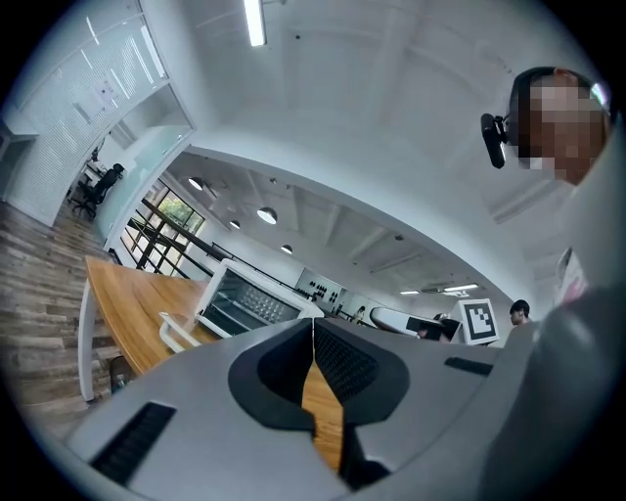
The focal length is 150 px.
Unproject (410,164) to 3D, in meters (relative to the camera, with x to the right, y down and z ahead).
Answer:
(1.464, -1.233, 1.799)

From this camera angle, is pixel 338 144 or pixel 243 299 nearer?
pixel 243 299

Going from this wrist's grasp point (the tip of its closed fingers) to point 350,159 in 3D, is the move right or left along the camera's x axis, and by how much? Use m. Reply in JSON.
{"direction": "right", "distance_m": 0.489}

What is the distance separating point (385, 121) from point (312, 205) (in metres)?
3.187

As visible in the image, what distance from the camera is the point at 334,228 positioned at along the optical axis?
17.594ft

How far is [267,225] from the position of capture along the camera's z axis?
6647mm

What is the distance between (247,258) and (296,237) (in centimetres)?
256.8

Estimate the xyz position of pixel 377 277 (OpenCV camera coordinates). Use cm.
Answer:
(322.9, 149.6, 692.9)

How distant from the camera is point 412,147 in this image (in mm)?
1867

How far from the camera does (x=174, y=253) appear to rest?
5.295 metres

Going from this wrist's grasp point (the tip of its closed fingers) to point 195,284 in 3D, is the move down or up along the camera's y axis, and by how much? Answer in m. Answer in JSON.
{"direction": "down", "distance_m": 0.175}

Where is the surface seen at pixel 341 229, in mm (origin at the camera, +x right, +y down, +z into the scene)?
(1056, -640, 5167)

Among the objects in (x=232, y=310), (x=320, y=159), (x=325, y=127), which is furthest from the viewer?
(x=325, y=127)

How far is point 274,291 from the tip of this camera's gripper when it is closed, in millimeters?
416

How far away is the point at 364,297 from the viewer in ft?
22.394

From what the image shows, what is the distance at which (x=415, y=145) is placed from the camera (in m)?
1.851

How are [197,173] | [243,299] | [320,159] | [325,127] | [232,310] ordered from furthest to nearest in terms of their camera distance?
[197,173], [325,127], [320,159], [243,299], [232,310]

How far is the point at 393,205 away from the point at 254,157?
1.808 m

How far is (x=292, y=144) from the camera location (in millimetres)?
1764

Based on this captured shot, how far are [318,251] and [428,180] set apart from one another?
5.714 m

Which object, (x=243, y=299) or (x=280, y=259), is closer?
(x=243, y=299)

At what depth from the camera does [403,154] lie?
6.127 feet

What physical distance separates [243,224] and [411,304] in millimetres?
9237

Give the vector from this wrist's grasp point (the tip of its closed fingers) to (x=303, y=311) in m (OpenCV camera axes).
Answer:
(-0.037, 0.166, 0.370)

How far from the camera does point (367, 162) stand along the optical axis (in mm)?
1723

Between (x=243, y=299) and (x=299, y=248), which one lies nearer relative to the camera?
(x=243, y=299)

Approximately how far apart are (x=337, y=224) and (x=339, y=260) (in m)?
2.566
